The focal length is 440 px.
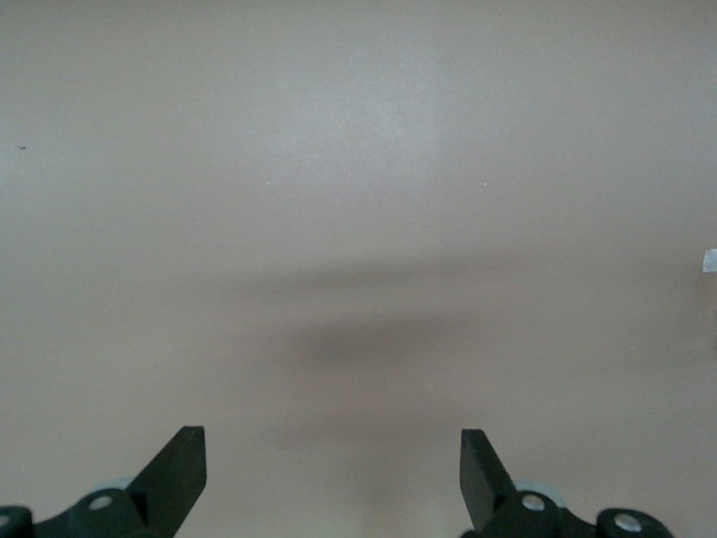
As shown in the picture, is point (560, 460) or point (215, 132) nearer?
point (215, 132)

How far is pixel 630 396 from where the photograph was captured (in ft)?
1.942

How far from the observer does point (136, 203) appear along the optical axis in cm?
54.3

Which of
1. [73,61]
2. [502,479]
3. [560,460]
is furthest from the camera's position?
[560,460]

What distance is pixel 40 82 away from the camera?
1.688 feet

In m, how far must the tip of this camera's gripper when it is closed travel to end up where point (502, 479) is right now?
0.068

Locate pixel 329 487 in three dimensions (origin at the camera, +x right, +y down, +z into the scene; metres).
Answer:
(-0.046, 0.307, 0.623)

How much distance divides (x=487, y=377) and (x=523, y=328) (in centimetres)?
8.1

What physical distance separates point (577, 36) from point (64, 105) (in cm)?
61.5

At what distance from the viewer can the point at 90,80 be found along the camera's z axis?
514 millimetres

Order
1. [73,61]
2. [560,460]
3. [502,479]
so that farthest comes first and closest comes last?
[560,460] → [73,61] → [502,479]

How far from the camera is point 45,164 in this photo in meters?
0.534

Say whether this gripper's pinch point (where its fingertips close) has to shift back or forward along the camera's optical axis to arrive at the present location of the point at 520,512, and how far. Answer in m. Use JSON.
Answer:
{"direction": "back", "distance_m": 0.064}

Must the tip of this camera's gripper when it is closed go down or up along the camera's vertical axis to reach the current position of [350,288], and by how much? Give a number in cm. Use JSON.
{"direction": "up", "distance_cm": 4.3}

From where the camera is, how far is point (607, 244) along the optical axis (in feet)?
1.805

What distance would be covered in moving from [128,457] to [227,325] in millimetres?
253

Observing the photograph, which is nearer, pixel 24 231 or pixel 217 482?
pixel 24 231

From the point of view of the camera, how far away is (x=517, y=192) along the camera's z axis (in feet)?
1.764

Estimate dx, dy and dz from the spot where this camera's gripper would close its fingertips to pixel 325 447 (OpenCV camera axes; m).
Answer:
(-0.041, 0.183, 0.445)

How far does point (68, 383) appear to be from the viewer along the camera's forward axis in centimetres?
59.3

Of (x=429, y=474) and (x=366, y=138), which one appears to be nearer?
(x=366, y=138)

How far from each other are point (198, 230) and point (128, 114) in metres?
0.159

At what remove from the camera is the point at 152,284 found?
0.564 m

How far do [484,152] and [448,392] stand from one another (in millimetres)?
318

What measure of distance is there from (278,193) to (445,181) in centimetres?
20.7

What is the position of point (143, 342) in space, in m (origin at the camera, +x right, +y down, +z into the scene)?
(-0.293, 0.092, 0.580)

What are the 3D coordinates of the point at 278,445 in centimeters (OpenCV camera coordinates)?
(-11.8, 24.2, 60.9)
